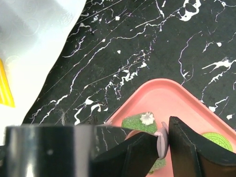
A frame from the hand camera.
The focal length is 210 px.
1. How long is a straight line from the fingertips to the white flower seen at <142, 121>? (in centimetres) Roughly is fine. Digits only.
5
